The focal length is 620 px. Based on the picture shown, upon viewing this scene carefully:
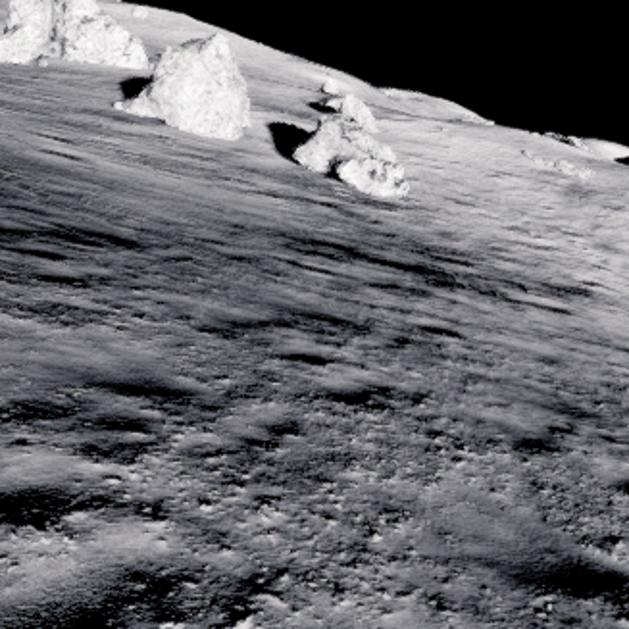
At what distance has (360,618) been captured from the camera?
3930 millimetres

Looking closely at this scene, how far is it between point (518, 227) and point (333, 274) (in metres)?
18.9

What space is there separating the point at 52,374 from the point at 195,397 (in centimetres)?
121

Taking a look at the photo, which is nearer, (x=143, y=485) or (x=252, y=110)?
(x=143, y=485)

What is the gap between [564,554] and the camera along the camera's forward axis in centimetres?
504

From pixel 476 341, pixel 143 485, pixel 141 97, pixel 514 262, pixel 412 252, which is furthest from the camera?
pixel 141 97

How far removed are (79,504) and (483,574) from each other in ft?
9.13

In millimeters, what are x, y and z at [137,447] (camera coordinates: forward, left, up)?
(5162, 1290, -973)

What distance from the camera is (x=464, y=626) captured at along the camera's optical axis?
4.03 m

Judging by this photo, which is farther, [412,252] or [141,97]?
[141,97]

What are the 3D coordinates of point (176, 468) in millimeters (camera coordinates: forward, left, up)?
(5008, 976, -1110)

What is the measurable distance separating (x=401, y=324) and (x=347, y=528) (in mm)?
6258

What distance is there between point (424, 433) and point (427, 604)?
8.69 ft

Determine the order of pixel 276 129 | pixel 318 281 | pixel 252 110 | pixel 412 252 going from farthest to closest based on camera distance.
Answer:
pixel 252 110 > pixel 276 129 > pixel 412 252 > pixel 318 281

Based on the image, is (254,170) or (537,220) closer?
(254,170)

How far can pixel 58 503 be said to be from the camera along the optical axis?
4353 mm

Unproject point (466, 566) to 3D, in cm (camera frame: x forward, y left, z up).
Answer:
(462, -114, -183)

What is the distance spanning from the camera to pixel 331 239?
1676 cm

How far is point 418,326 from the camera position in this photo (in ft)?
35.8

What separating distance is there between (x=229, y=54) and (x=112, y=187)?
16.1 meters

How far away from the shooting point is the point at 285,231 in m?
16.1

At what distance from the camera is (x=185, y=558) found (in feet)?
13.5

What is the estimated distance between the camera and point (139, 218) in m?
13.3
